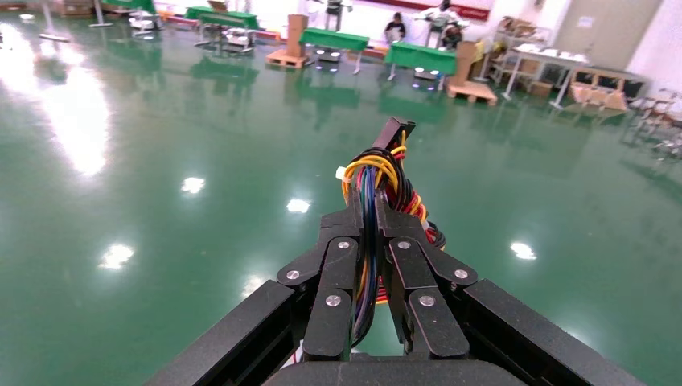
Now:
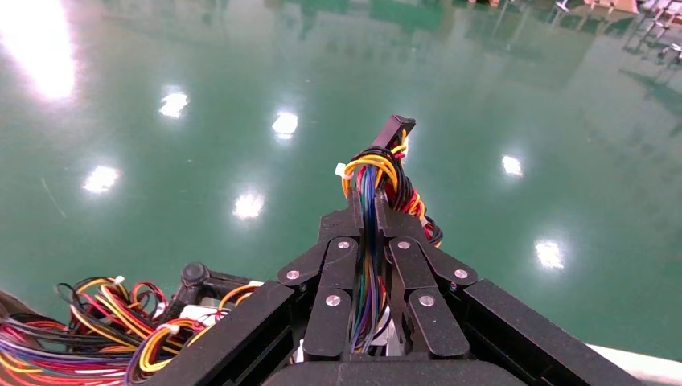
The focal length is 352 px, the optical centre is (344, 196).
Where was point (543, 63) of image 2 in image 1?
[543, 154]
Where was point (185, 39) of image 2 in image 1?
[211, 129]
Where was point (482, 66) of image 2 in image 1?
[484, 156]
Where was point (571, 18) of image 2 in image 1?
[566, 115]
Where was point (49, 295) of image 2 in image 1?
[53, 376]
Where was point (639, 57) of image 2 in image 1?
[636, 150]
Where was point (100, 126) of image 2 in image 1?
[126, 208]
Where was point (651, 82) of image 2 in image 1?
[651, 173]
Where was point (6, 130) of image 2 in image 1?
[44, 210]
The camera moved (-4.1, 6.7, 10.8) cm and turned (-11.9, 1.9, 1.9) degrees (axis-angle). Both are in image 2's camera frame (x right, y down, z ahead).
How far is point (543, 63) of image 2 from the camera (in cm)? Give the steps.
Same point in image 1: (543, 154)
Lens distortion: small
Corrected for the turn = (543, 154) rotated by (11.9, -1.9, -1.9) degrees = (534, 72)
Parallax in x = 534 - 543 = -9 px, too small to triangulate
Depth ≈ 396.1 cm
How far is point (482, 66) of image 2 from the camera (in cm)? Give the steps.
Same point in image 1: (484, 156)
Lens distortion: small
Corrected for the turn = (484, 156) rotated by (11.9, -1.9, -1.9) degrees = (474, 75)
Parallax in y = 75 - 66 = 9 px, too small to triangulate
Depth ≈ 352.6 cm
